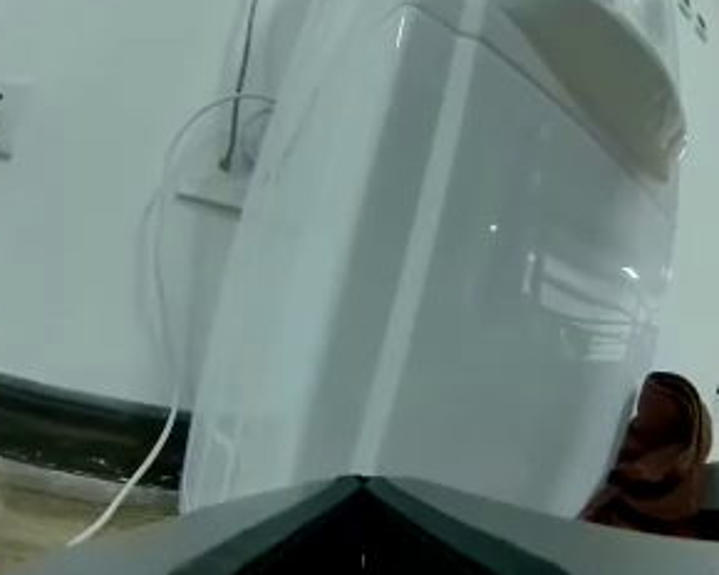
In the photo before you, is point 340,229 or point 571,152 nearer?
point 340,229

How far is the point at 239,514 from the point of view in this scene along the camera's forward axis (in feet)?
0.26

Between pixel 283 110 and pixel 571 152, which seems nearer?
pixel 571 152

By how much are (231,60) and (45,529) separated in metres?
0.53

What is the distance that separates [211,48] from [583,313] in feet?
1.49

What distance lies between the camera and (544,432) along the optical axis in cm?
19.1

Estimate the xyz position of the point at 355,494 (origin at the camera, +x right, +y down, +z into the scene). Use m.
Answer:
(-0.001, 0.058, 0.096)

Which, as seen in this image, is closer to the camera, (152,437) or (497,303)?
(497,303)

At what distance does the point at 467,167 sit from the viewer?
0.14m

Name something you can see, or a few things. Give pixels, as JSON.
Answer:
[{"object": "thin white cable", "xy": [164, 229]}, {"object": "white wall socket", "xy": [6, 117]}]

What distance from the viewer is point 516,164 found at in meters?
0.16

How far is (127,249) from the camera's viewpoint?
36.3 centimetres

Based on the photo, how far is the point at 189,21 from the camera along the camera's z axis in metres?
0.36

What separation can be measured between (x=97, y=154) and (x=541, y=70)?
414mm

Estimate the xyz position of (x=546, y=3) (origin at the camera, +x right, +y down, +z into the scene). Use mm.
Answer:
(91, -139, 147)

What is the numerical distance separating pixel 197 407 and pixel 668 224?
475mm

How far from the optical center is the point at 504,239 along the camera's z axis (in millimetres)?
159

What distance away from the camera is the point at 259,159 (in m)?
0.38
